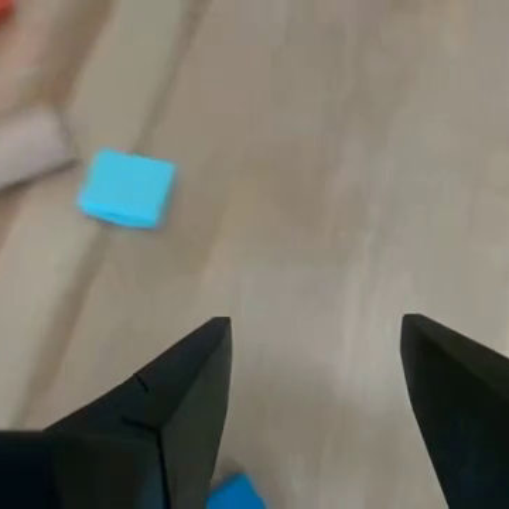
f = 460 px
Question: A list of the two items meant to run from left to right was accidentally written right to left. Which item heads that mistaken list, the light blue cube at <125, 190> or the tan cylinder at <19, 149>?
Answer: The light blue cube.

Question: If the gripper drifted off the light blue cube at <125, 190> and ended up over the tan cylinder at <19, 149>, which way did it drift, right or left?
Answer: Left.

